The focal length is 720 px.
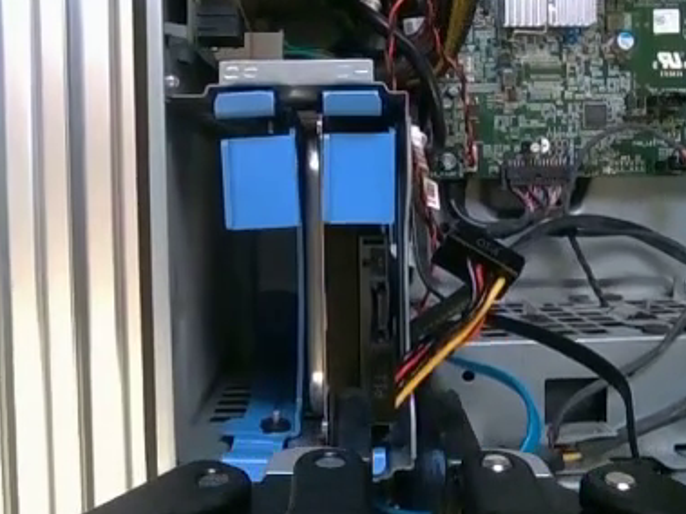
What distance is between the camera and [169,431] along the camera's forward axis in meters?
0.202

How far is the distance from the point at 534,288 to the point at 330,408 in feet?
0.581

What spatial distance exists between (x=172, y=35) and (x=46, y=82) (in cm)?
18.4

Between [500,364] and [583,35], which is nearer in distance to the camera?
[500,364]

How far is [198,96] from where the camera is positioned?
8.00 inches

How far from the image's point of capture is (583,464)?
25.4 cm

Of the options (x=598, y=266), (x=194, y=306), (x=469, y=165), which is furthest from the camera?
(x=598, y=266)

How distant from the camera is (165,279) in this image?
0.198m

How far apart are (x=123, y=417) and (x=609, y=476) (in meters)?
0.315

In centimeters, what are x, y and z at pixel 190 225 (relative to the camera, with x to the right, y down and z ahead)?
(-5.1, -1.1, 24.1)

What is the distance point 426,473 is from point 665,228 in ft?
0.717

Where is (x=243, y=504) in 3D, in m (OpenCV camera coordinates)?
(-0.015, 0.037, 0.110)

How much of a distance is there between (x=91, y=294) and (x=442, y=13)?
0.744ft

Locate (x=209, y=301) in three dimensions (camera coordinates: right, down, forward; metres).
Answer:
(-0.052, 0.017, 0.281)

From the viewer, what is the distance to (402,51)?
25.9 centimetres

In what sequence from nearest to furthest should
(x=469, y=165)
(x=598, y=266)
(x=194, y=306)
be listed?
(x=194, y=306), (x=469, y=165), (x=598, y=266)

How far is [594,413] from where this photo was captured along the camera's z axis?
27.2 cm

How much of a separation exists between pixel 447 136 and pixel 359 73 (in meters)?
0.145

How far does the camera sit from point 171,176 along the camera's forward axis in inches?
8.60

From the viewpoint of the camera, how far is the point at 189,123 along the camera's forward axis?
234 millimetres

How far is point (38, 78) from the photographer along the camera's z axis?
36.0 cm

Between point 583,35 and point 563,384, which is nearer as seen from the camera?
point 563,384
